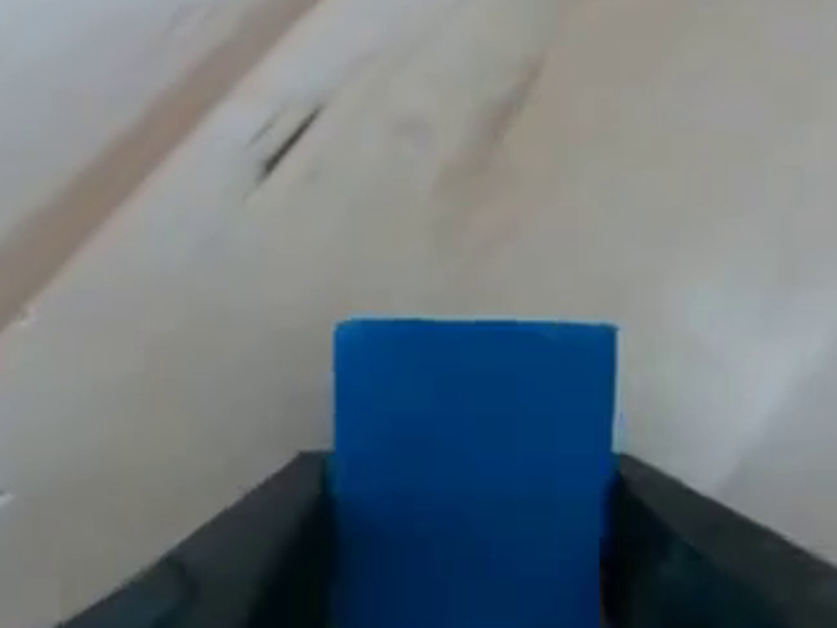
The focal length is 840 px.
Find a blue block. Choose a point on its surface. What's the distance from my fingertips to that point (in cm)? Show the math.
Where the fingertips would meet: at (475, 495), depth ≈ 11.0 cm
Blue block: at (476, 401), depth ≈ 8.9 cm
Ahead = object depth - fingertip depth = 8.9 - 11.0 = -2.1 cm
Right of the fingertips ≈ -0.2 cm
Down from the fingertips ≈ -1.3 cm
Total distance = sqrt(ahead^2 + right^2 + down^2) = sqrt((-2.1)^2 + (-0.2)^2 + (-1.3)^2) = 2.5 cm
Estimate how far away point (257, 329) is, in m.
0.110
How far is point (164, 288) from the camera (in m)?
0.112
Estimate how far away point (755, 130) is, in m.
0.114
